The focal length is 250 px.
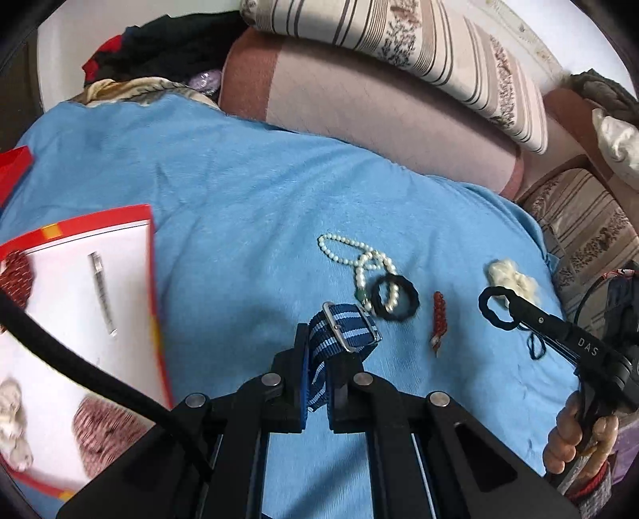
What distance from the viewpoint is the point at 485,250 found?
37.0cm

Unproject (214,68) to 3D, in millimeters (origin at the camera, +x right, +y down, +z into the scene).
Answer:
(-210, -407, 342)

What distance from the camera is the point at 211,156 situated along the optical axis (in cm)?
28.1

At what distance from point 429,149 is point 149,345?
22.12 inches

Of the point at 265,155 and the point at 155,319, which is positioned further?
the point at 265,155

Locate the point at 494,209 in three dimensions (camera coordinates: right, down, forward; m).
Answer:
(0.425, -0.141, 0.466)

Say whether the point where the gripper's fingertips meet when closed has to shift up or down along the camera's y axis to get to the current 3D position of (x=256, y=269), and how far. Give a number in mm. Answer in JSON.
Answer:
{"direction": "up", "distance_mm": 34}

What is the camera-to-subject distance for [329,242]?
27.2 cm

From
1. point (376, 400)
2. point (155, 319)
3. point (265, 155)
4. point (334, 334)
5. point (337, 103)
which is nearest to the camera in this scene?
point (376, 400)

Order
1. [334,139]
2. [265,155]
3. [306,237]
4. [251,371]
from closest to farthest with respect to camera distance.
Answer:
[251,371], [306,237], [265,155], [334,139]

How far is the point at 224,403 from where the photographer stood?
67mm

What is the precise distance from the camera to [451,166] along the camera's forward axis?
46.6 cm

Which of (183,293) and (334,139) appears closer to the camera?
(183,293)

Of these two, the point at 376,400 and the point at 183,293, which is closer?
the point at 376,400

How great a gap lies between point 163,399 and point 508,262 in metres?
0.494

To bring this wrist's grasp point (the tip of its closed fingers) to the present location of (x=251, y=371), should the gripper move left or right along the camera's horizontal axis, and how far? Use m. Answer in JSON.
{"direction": "left", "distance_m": 0.053}

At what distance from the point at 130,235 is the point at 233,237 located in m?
0.112

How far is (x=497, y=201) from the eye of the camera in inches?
19.09

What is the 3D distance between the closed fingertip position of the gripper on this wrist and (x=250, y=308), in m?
0.093

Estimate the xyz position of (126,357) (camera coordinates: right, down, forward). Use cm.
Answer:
(-15.4, 7.2, 14.3)

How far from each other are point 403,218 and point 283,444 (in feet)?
1.026

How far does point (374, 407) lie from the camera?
0.063m

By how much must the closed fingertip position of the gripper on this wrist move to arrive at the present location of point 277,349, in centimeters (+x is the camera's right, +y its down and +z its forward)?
(-3.3, 3.3, 6.4)

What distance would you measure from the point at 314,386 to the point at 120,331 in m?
0.169

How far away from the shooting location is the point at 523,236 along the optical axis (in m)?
0.458

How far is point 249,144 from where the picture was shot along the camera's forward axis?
32.6cm

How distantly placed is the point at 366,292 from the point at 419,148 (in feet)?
1.213
